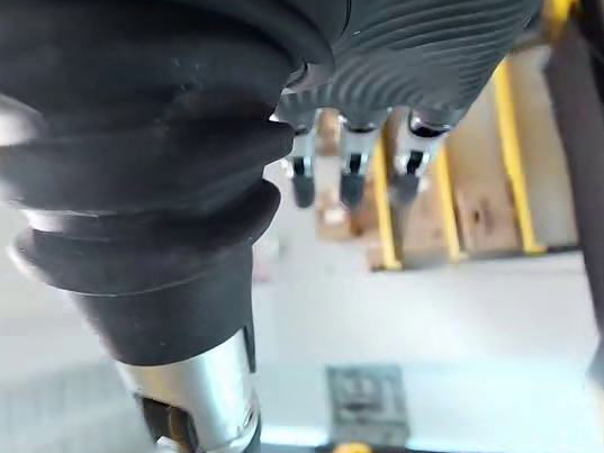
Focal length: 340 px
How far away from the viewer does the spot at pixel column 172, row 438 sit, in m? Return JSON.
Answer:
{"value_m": 0.09}
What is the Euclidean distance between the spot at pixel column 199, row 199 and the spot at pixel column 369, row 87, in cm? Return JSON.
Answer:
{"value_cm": 6}
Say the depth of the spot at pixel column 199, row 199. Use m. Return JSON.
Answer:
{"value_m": 0.06}
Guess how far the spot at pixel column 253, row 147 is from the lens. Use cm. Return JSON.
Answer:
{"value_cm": 6}
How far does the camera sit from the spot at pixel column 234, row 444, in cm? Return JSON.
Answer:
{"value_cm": 10}
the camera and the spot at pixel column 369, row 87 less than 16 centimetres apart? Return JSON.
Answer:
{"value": true}
